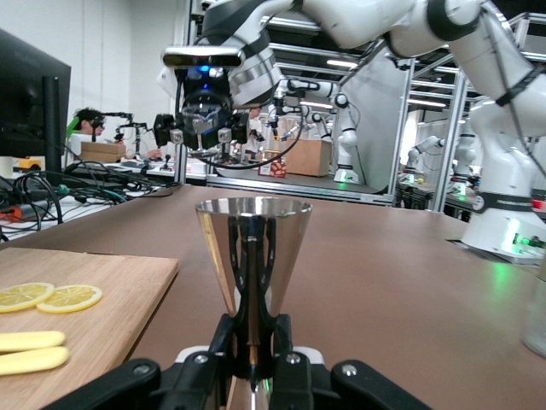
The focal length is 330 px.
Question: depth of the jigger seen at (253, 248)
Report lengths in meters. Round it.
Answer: The camera is 0.12 m from the jigger seen at (253, 248).

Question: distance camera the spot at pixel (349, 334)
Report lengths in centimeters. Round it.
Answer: About 37 cm.

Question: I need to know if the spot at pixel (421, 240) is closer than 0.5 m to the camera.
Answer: nope

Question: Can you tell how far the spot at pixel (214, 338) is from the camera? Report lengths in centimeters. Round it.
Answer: It's roughly 14 cm from the lens.

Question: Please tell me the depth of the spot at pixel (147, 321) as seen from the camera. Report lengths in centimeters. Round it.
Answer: It's about 34 cm away.

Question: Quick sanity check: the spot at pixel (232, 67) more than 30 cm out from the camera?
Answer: yep

